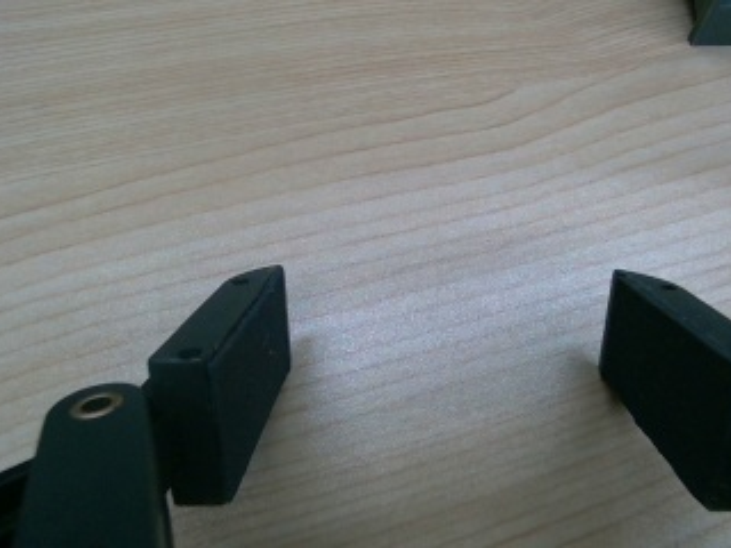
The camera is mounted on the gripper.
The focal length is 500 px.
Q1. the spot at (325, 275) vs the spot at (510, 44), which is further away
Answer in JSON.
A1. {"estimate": "spot at (510, 44)"}

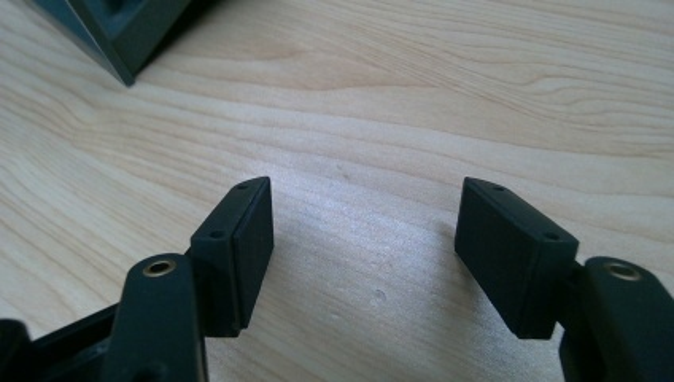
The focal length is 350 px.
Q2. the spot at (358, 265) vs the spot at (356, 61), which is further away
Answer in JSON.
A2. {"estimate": "spot at (356, 61)"}

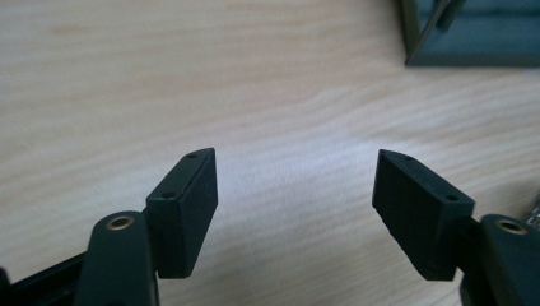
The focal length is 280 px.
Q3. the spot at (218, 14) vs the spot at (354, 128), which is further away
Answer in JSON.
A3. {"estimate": "spot at (218, 14)"}

